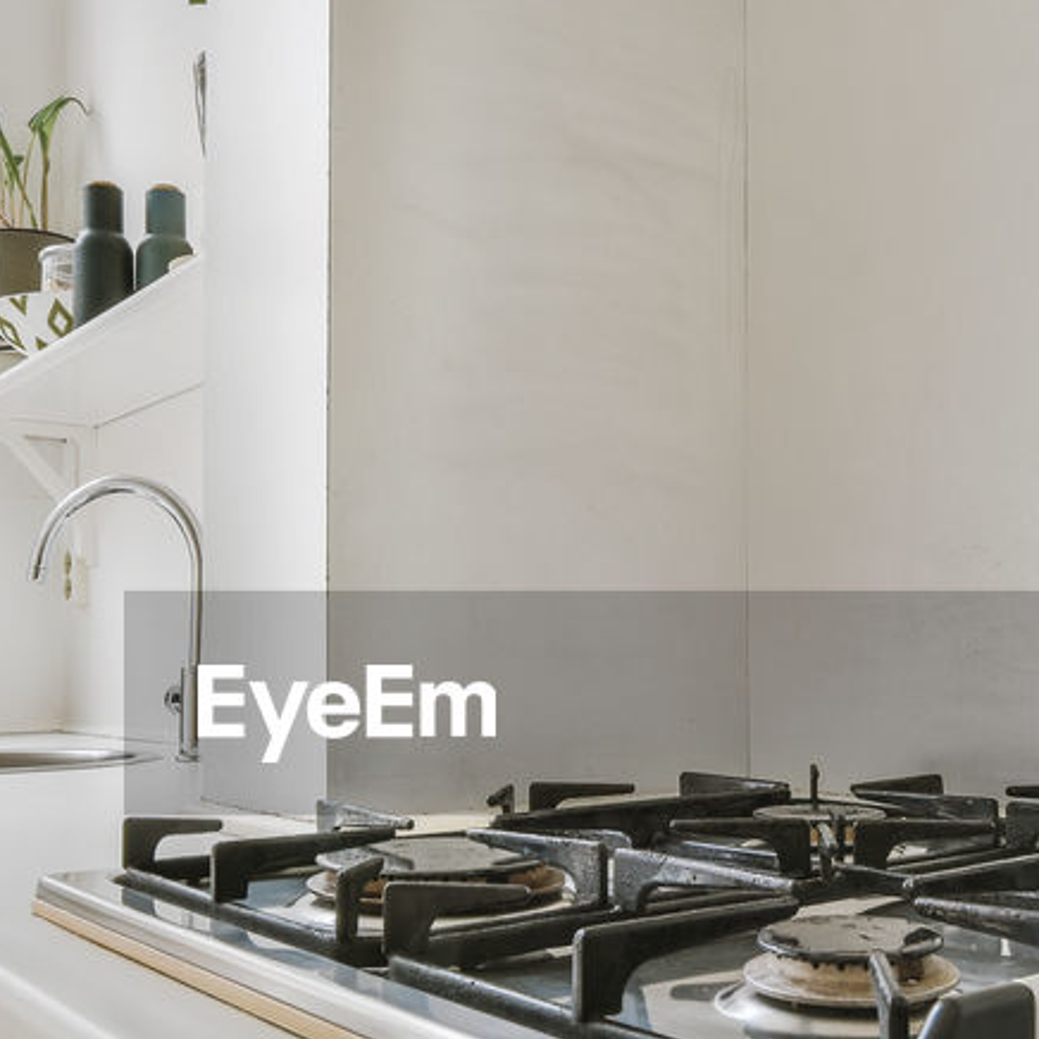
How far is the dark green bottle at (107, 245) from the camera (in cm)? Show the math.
Endpoints: (98, 181), (98, 316)
Physical size ~ 17.9 cm
Size in the image = 316 - 181 = 135 px
Focal length ~ 1390 px
Distance = focal length * physical size / size in the image = 1390 * 17.9 / 135 = 184.3 cm
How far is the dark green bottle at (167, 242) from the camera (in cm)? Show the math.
Endpoints: (158, 183), (149, 287)
Physical size ~ 13.5 cm
Size in the image = sqrt((158 - 149)**2 + (287 - 183)**2) = 104 px
Distance = focal length * physical size / size in the image = 1390 * 13.5 / 104 = 180.4 cm
